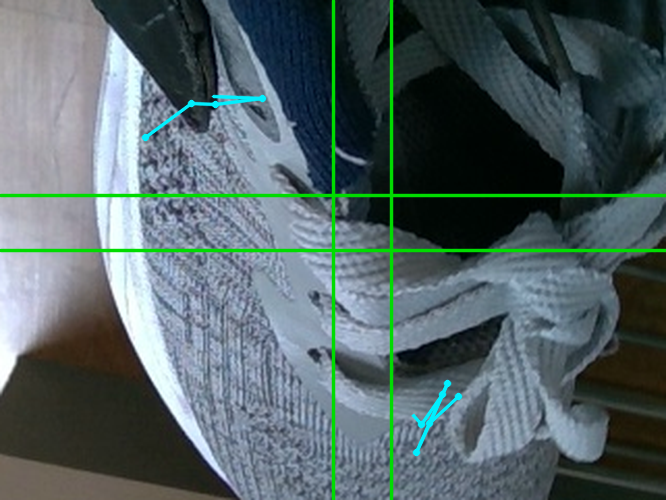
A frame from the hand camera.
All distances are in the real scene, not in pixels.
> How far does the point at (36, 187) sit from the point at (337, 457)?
Around 596 millimetres.
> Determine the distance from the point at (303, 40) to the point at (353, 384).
Around 61 millimetres.
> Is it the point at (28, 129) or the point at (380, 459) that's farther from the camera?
The point at (28, 129).
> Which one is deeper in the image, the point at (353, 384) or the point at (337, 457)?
The point at (337, 457).
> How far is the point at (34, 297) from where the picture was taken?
Around 748 millimetres.
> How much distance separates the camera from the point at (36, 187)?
Around 687 millimetres.
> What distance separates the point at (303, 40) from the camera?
Around 71 millimetres.
